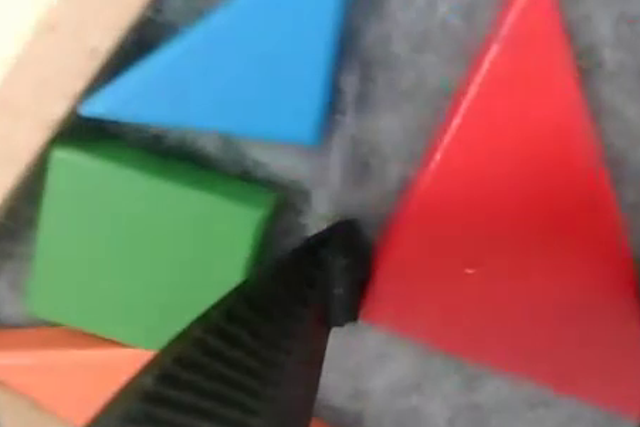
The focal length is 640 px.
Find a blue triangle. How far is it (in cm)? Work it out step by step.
Pixel: (247, 60)
Edge pixels: (215, 7), (313, 144)
Size in the image = √((313 - 215)² + (144 - 7)²) = 168 px
Real size ≈ 2.4 cm
Depth = focal length × real size / size in the image = 640 × 2.4 / 168 = 9.1 cm
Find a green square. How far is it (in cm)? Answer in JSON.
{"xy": [139, 237], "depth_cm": 10.5}
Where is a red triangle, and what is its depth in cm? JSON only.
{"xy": [522, 202], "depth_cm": 10.5}
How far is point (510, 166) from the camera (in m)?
0.102
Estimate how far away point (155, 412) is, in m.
0.080
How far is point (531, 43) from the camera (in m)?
0.093
